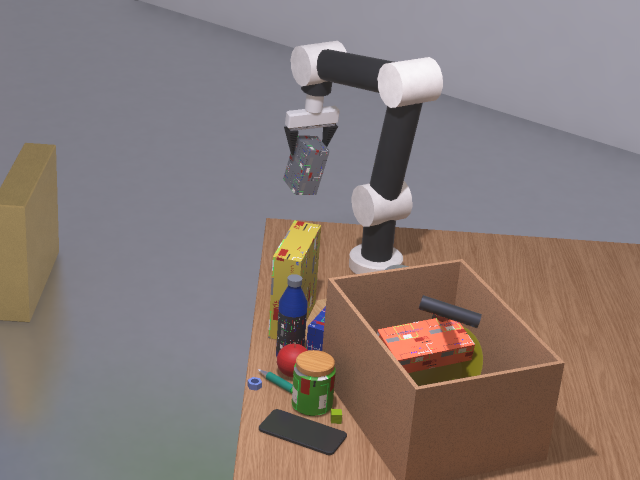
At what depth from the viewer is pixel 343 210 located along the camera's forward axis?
4.93m

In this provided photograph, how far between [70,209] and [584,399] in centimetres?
261.8

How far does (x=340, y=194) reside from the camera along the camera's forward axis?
5.05m

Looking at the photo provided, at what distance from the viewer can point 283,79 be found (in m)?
6.09

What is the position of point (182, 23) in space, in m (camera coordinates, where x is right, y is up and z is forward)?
(-0.706, 1.112, 6.695)

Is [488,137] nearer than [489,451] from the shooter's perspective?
No

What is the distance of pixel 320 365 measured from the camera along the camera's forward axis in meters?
2.51

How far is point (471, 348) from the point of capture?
247.5cm

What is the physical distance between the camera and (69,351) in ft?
13.00

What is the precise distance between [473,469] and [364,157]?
3070 millimetres

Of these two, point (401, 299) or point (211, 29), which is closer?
point (401, 299)

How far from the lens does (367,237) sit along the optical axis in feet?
9.90

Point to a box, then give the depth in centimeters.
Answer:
(296, 262), 267.7 centimeters

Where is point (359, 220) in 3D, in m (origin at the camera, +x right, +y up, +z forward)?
(0.091, 0.045, 3.002)

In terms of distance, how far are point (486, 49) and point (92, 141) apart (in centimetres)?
181.3

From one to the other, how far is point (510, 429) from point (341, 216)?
254.8cm

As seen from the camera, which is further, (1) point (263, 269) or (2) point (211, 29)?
(2) point (211, 29)

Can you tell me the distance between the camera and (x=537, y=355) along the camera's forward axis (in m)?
2.43
